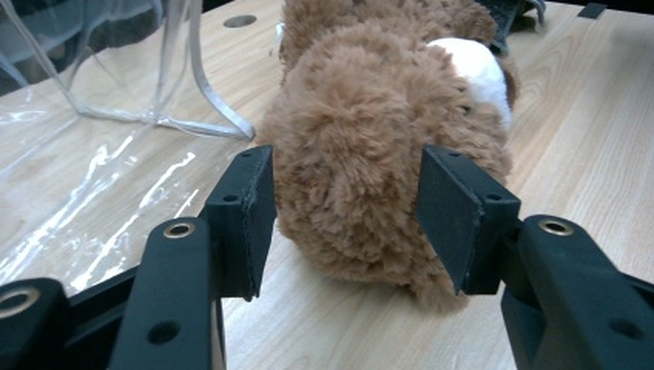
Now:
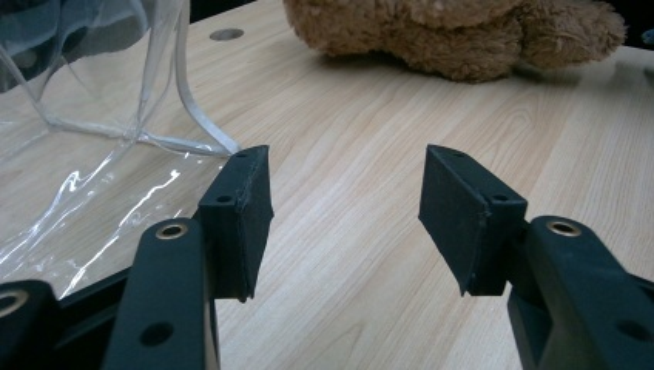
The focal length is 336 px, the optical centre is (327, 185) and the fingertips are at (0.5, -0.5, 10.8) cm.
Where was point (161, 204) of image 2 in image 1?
[181, 182]
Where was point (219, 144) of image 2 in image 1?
[234, 125]
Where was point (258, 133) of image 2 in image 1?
[271, 115]
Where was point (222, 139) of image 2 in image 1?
[237, 121]
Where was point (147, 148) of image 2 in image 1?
[167, 131]
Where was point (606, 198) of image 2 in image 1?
[615, 168]
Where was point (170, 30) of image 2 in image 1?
[184, 16]
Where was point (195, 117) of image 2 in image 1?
[211, 101]
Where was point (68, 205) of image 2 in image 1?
[97, 185]
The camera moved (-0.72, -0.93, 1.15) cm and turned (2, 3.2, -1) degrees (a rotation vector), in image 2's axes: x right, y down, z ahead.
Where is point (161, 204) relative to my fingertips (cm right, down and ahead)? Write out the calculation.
In image 1: (181, 182)
Lens distortion: small
Corrected for the turn = (181, 182) rotated by (-2, -3.2, 1) degrees = (158, 191)
Parallax in y = 191 - 204 = -13 px
Pixels from centre = 191 - 185 = 6 px
Depth = (focal length * move down - pixels from centre * move ahead) / parallax = (336 * (-0.93) - 6 * 1.15) / (-13) = (-312.48 - 6.9) / (-13) = -319.38 / (-13) = 24.6 cm
Right of the camera = (x - centre x) * depth / focal length = (161 - 327) * 24.6 / 336 = -12.2 cm
Down from the camera = (y - centre y) * depth / focal length = (204 - 185) * 24.6 / 336 = 1.4 cm
From the fingertips = (right, down, depth) - fingertips = (-12.2, 1.4, 24.6) - (0.5, -0.5, 10.8) = (-12.7, 1.9, 13.8) cm
Between the fingers? no
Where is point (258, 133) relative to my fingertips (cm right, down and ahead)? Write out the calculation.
In image 1: (271, 115)
Lens distortion: small
Corrected for the turn = (271, 115) rotated by (-2, -3.2, 1) degrees = (253, 125)
Parallax in y = 125 - 133 = -8 px, too small to triangulate
Depth by eye: about 30.3 cm
Right of the camera = (x - centre x) * depth / focal length = (258 - 327) * 30.3 / 336 = -6.2 cm
Down from the camera = (y - centre y) * depth / focal length = (133 - 185) * 30.3 / 336 = -4.7 cm
From the fingertips = (right, down, depth) - fingertips = (-6.2, -4.7, 30.3) - (0.5, -0.5, 10.8) = (-6.7, -4.2, 19.5) cm
Between the fingers? no
